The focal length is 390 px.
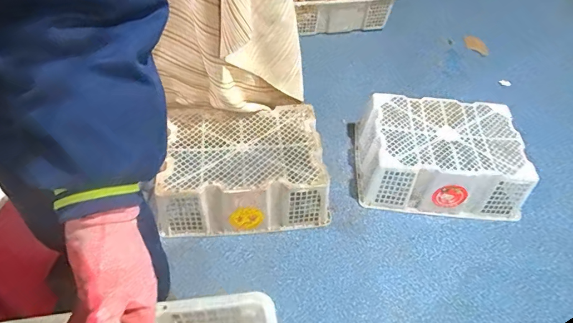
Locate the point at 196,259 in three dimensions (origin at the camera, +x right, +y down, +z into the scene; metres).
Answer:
(-0.227, 0.245, 0.990)

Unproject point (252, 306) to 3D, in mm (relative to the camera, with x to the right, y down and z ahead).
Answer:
(-40, 170, 465)

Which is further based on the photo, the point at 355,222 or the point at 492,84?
the point at 492,84

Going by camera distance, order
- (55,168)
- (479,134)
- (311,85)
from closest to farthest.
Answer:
(55,168), (479,134), (311,85)

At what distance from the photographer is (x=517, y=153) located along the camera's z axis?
1.066 meters

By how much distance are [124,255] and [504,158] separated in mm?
1023

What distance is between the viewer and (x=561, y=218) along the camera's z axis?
1133 millimetres

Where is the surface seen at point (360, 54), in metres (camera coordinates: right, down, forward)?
(0.312, -0.449, 1.654)

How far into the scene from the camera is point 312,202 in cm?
102.1

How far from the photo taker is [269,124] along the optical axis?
1110 millimetres

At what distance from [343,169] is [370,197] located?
0.144 m

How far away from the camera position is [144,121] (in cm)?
31.3

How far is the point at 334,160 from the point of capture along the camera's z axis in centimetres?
125.2

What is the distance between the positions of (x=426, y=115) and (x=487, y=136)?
6.82 inches

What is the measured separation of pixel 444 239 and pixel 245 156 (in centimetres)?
58.0

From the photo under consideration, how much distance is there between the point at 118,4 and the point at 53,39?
0.173 ft

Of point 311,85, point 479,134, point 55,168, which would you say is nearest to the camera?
point 55,168

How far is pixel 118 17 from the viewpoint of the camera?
28.2 centimetres

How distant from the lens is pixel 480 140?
109.9 centimetres

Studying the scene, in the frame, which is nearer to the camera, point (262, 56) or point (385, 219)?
point (262, 56)

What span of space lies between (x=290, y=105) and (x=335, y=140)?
22.5 cm

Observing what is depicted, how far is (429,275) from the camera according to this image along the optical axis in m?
1.007

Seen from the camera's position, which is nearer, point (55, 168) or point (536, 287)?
point (55, 168)
